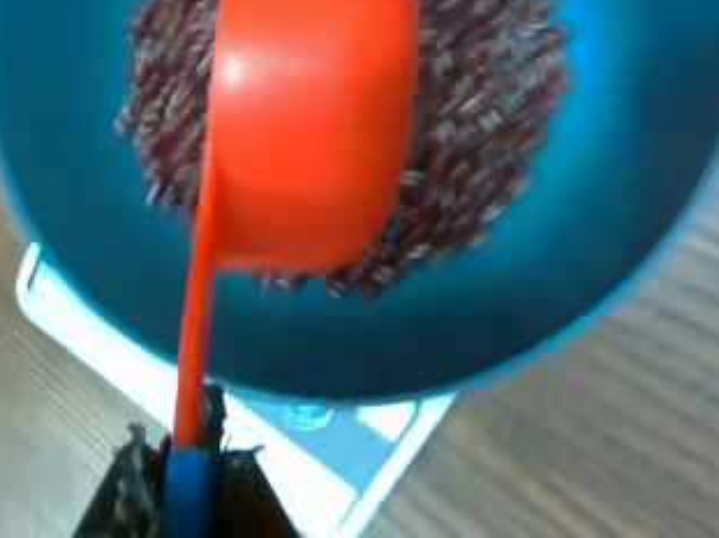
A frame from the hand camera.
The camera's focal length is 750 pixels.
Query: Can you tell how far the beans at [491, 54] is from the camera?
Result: ~8.0 inches.
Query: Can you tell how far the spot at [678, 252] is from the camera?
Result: ~9.6 inches.
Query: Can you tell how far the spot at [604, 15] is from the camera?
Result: ~7.7 inches.
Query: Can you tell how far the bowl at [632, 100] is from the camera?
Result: ~7.4 inches.
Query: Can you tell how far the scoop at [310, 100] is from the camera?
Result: ~4.8 inches.
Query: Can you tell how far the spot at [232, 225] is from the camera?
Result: ~5.1 inches.
